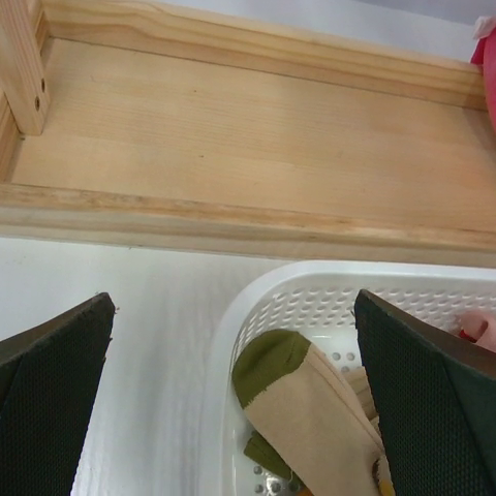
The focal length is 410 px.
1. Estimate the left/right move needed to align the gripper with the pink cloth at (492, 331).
Right: 7.1 inches
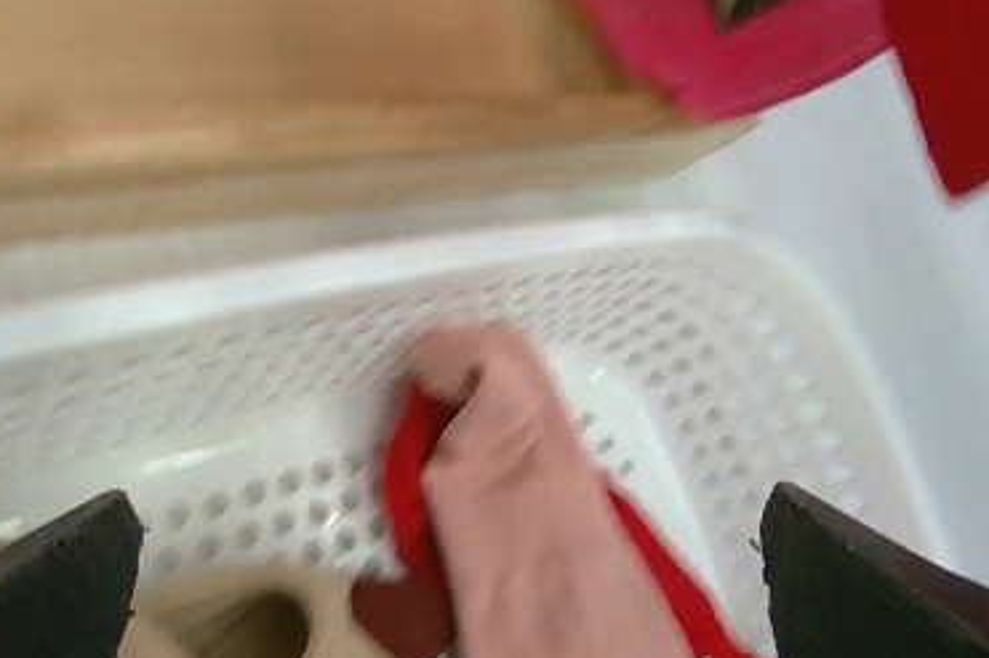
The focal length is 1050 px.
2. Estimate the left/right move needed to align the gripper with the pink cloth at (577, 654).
Right: 1.5 inches
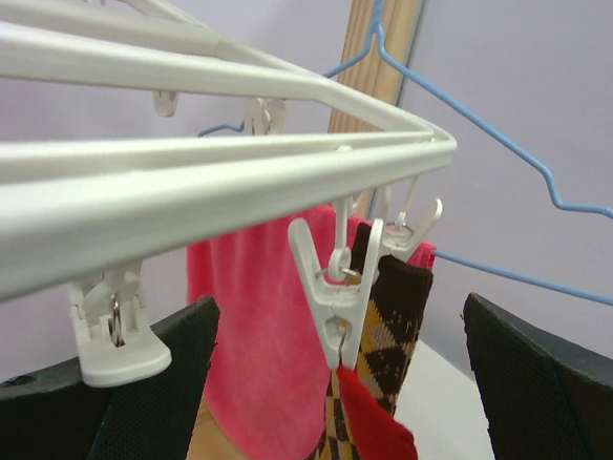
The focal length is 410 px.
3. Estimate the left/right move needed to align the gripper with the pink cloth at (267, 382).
Left: 2.9 inches
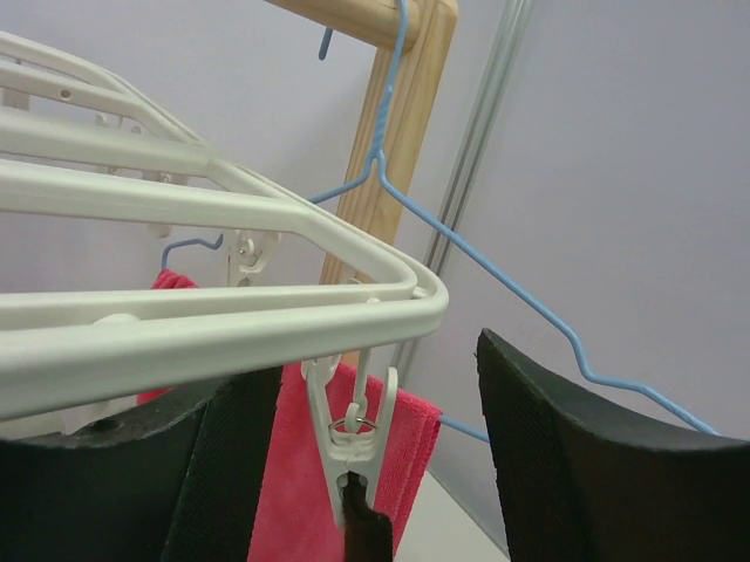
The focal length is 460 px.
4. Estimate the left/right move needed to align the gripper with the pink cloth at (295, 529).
Left: 2.2 inches
